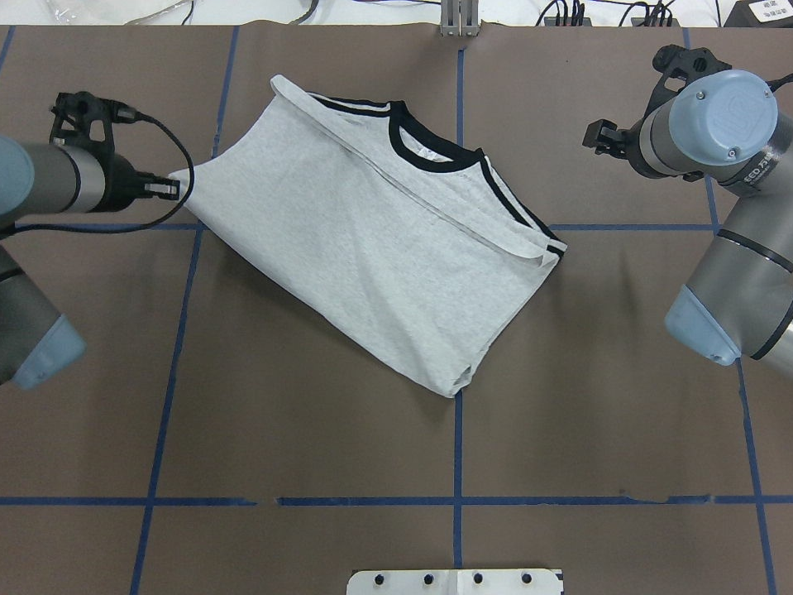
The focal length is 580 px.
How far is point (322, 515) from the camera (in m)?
0.75
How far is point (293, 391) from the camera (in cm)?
80.3
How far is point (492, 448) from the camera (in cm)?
78.5
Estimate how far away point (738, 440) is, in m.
0.79
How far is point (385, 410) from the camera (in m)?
0.80
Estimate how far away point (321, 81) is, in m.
0.99
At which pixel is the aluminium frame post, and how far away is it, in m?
(459, 17), 0.991 m
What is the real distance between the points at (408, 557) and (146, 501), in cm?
34.8
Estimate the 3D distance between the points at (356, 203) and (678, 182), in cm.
51.4
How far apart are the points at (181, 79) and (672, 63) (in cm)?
81.2
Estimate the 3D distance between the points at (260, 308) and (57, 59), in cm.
61.6
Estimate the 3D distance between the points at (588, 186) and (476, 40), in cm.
34.4
